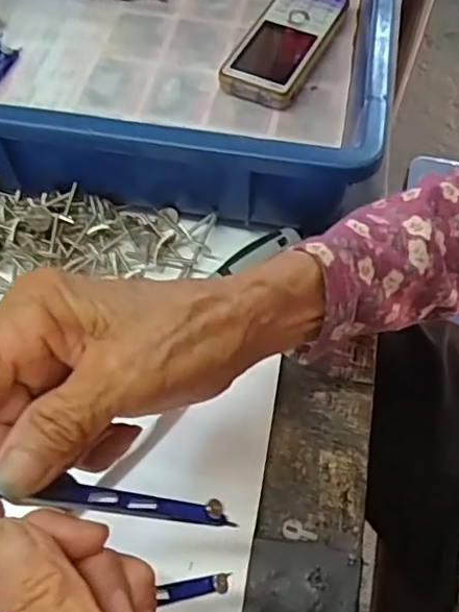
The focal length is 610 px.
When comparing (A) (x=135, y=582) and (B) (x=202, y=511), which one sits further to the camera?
(B) (x=202, y=511)

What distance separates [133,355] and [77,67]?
14.17 inches

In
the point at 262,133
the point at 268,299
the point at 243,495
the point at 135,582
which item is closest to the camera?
the point at 135,582

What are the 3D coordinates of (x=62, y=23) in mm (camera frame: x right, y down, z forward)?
(-135, -227, 510)

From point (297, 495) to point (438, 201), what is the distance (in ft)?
0.520

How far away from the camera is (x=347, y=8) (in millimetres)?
496

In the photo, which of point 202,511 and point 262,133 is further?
point 262,133

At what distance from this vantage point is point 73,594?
0.522ft

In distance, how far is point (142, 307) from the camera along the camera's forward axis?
0.202 m

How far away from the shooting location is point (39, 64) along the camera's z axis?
0.485m

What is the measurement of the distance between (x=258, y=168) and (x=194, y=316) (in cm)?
15.4

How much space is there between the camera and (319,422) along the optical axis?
327 mm

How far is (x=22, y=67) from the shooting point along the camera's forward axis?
1.582ft

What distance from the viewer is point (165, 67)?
48.0 cm

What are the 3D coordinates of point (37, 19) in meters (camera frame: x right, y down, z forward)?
(-0.157, -0.232, 0.515)

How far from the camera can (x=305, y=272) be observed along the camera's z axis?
24.3cm

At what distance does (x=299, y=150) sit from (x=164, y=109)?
6.37 inches

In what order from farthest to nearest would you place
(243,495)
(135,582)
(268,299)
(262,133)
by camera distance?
1. (262,133)
2. (243,495)
3. (268,299)
4. (135,582)

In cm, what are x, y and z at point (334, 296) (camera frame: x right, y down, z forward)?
(4.3, -0.3, 25.0)

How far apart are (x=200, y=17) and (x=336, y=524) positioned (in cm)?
41.4

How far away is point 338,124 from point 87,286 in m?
0.295

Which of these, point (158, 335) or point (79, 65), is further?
point (79, 65)

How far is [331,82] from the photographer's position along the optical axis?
1.523ft
